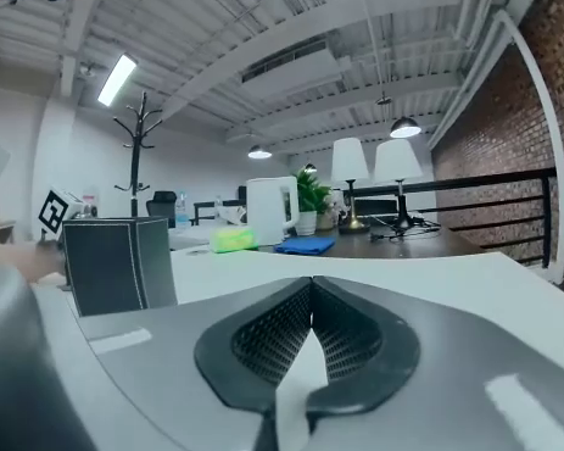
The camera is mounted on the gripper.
The picture puts point (322, 106) at a depth of 334 cm.
With point (464, 221) set to zero depth, point (189, 195) sits at 142 cm.
The depth of point (201, 239) is 81 cm.
